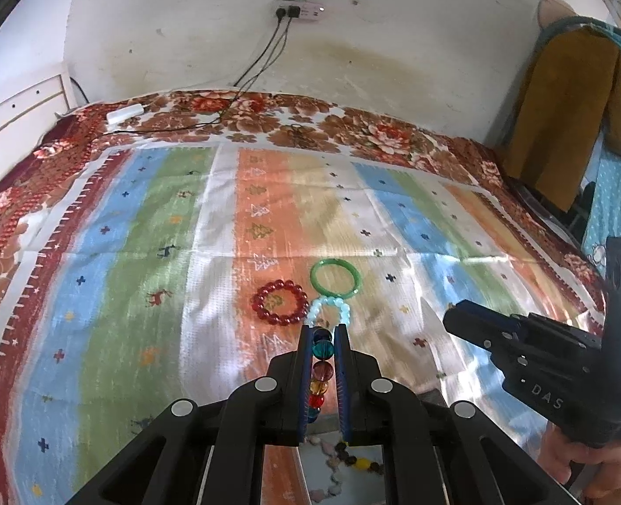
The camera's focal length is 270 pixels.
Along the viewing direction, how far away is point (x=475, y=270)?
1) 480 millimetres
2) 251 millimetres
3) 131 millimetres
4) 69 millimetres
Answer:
1)
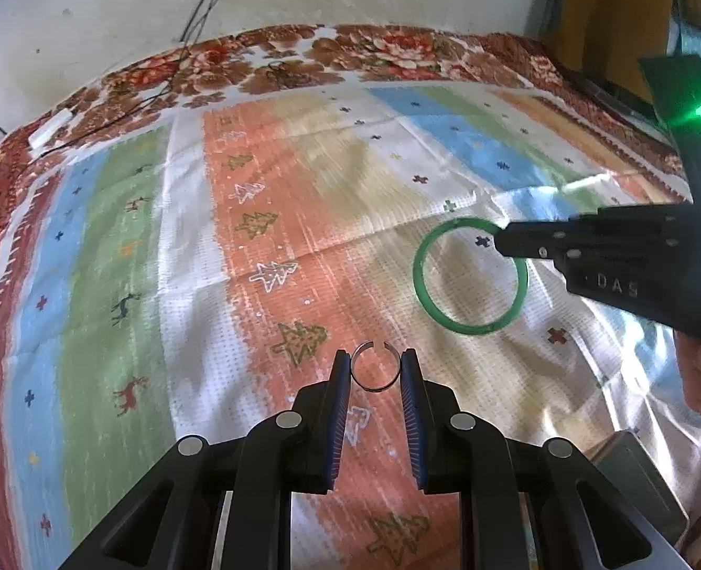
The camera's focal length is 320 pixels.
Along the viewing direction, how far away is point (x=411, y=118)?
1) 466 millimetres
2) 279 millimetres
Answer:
1)
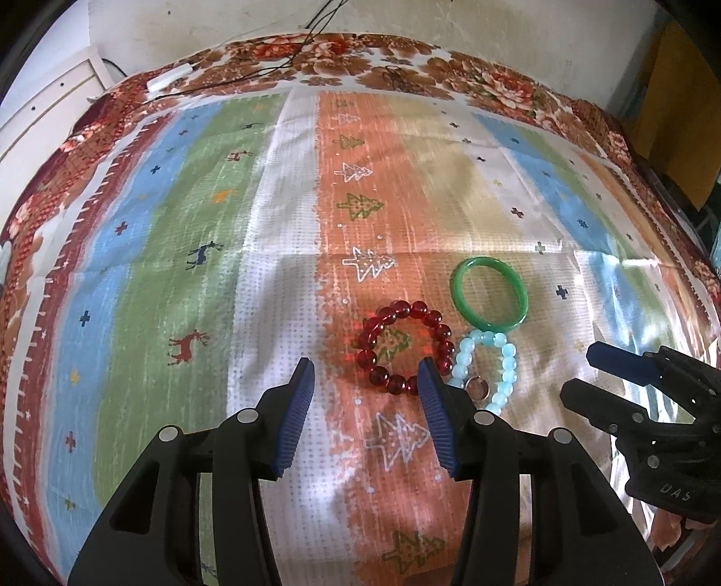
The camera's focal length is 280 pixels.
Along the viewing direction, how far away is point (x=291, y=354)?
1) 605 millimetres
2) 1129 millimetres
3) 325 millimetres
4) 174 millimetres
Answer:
4)
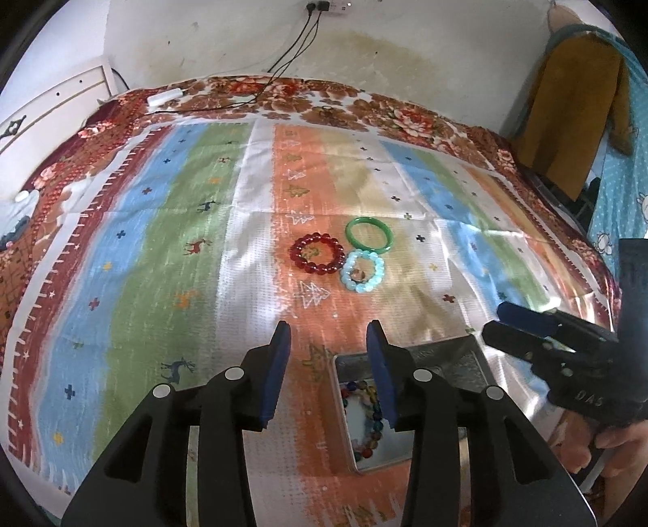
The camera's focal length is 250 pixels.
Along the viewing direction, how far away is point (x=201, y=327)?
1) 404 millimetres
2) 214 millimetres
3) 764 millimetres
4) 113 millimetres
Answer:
2)
